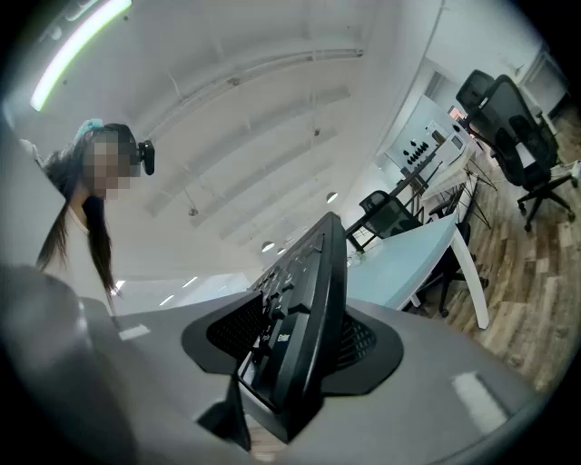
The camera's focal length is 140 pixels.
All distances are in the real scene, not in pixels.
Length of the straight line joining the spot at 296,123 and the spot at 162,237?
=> 4.16 m
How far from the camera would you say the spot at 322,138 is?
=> 3.73 m from the camera.
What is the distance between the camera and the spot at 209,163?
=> It's roughly 2.45 m from the lens.
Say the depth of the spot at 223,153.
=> 2.47 m.
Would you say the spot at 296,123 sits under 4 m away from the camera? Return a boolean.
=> True
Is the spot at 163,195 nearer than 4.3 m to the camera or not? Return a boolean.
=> True
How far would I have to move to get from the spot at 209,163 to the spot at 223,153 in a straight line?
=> approx 0.38 m
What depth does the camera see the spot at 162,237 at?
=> 2.55 m from the camera.
